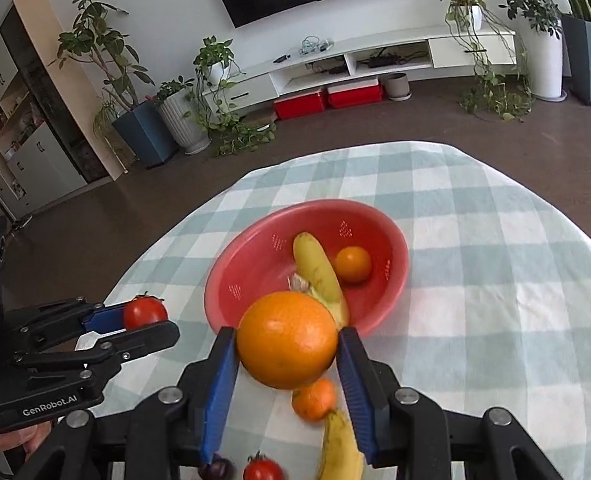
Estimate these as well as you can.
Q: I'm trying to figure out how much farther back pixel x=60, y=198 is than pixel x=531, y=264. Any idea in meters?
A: 3.04
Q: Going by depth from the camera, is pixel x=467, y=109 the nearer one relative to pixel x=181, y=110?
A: Yes.
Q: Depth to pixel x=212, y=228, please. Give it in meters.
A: 0.50
